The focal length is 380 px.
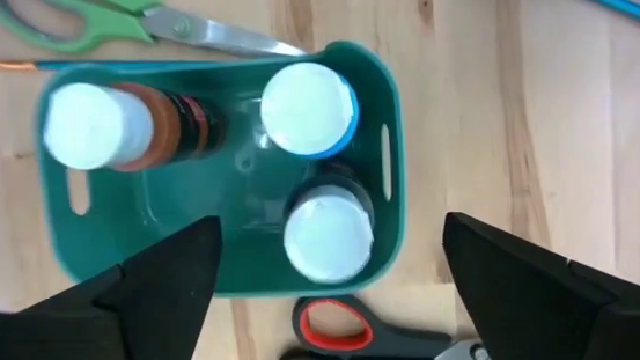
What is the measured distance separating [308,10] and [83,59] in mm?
133

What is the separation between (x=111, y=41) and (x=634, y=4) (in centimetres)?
27.9

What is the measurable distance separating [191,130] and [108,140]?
0.049m

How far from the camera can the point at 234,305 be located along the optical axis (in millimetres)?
226

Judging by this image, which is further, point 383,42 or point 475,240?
point 383,42

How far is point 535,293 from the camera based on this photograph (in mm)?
74

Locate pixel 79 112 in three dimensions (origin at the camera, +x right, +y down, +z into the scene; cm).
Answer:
(-7.4, -2.1, 11.2)

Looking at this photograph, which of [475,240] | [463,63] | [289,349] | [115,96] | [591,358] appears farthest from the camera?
[289,349]

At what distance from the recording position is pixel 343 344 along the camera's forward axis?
0.218 m

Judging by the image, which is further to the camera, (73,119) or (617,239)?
(617,239)

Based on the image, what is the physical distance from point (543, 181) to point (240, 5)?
0.632 ft

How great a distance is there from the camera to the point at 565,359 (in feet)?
0.223

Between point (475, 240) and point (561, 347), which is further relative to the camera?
point (475, 240)

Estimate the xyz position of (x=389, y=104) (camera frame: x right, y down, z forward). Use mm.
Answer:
(28, -31, 153)

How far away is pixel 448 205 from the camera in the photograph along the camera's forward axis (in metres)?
0.212

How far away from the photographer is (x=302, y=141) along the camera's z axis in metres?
0.109

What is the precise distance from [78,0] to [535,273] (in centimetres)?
24.5

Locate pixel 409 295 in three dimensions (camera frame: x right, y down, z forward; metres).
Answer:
(0.051, 0.067, 0.220)

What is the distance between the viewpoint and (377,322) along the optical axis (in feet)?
0.709

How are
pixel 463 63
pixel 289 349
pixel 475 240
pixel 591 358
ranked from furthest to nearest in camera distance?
pixel 289 349 > pixel 463 63 > pixel 475 240 > pixel 591 358

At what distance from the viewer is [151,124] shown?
0.424 feet

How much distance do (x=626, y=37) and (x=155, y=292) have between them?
24.8cm

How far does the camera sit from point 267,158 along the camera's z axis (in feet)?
0.689
